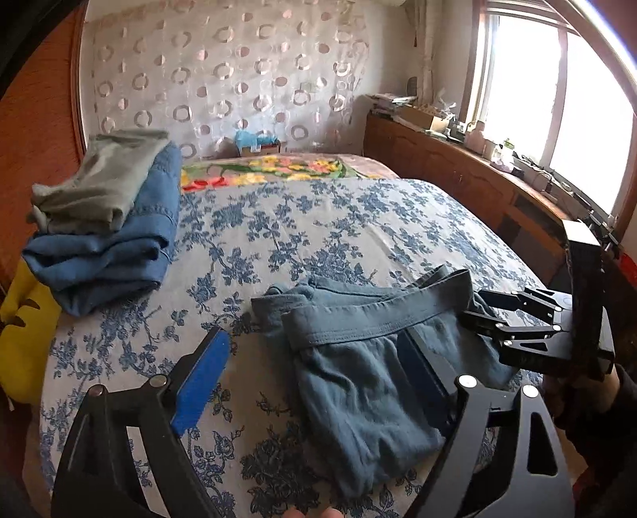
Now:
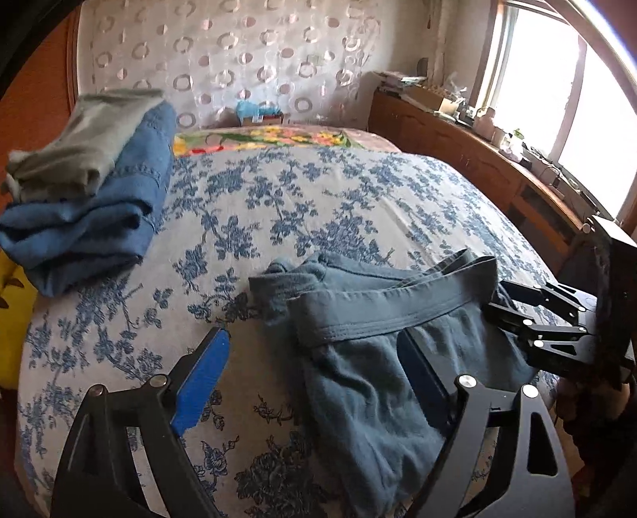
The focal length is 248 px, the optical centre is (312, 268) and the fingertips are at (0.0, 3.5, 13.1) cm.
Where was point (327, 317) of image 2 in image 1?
[311, 326]
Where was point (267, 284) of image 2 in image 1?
[266, 304]
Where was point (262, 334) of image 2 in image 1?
[264, 344]
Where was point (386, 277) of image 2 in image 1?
[368, 294]
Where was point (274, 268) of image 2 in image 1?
[271, 291]
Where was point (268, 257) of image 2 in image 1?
[267, 282]
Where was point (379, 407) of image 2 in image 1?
[358, 398]
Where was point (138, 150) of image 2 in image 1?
[151, 191]
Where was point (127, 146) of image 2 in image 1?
[142, 188]
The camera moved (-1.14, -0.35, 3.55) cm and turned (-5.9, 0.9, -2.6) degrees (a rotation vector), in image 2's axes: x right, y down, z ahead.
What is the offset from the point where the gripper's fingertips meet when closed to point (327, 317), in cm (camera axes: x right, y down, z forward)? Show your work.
Same point in image 1: (311, 326)
Lens distortion: small
Without the rotation = (311, 326) rotated by (5.9, -0.9, 2.6) degrees = (305, 299)
Parallax in x = 305 - 327 = -22 px
Pixels from centre = 305 - 312 = -7 px
Depth = (focal length * move right - pixels from centre * move ahead) / parallax = (248 * (-1.14) - (-7) * 3.55) / (-22) = (-282.72 - (-24.85)) / (-22) = -257.87 / (-22) = 11.7 cm
Right of the camera = (x - centre x) * depth / focal length = (327 - 312) * 11.7 / 248 = 0.7 cm
Down from the camera = (y - centre y) * depth / focal length = (317 - 268) * 11.7 / 248 = 2.3 cm
From the fingertips = (right, down, depth) - fingertips = (0.7, 2.3, 11.7) - (0.0, 3.5, 13.1) = (0.7, -1.2, -1.4) cm
Between the fingers? maybe
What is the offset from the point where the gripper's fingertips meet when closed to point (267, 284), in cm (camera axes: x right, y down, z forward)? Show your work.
Same point in image 1: (266, 304)
Lens distortion: small
Without the rotation = (266, 304) rotated by (5.9, -0.9, 2.6) degrees = (261, 276)
Parallax in y = 276 - 284 = -8 px, too small to triangulate
Depth ~ 14.7 cm
Right of the camera = (x - centre x) * depth / focal length = (267 - 312) * 14.7 / 248 = -2.7 cm
Down from the camera = (y - centre y) * depth / focal length = (284 - 268) * 14.7 / 248 = 0.9 cm
From the fingertips = (right, down, depth) - fingertips = (-2.7, 0.9, 14.7) - (0.0, 3.5, 13.1) = (-2.7, -2.6, 1.6) cm
Between the fingers? no
